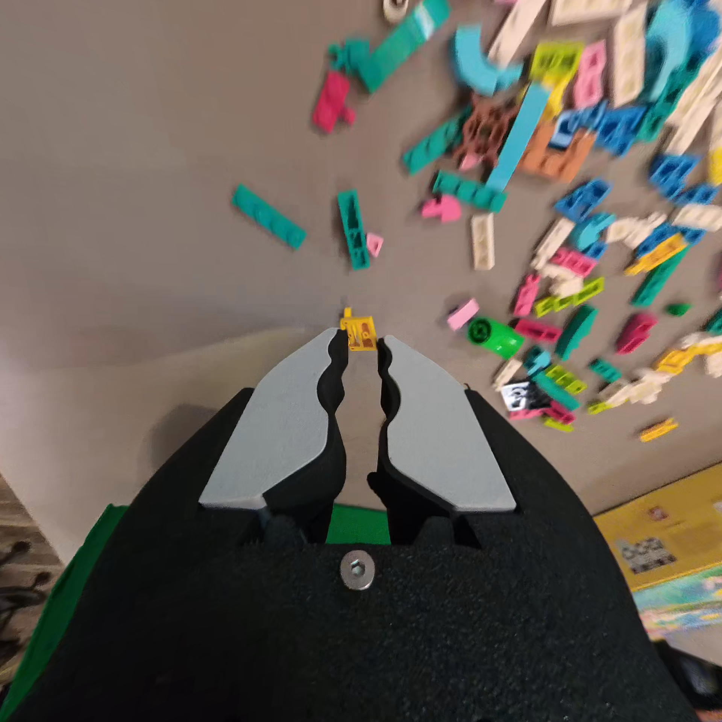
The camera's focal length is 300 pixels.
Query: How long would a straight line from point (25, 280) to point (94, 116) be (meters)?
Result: ~0.087 meters
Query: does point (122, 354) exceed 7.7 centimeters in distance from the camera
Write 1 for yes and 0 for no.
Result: 1
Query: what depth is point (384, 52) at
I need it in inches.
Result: That's 3.9 inches.
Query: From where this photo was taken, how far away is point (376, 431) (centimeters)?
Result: Its depth is about 21.6 centimeters.
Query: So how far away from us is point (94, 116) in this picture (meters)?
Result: Somewhere near 0.112 meters.
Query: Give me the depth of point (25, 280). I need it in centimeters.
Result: Roughly 14.5 centimeters from the viewpoint.
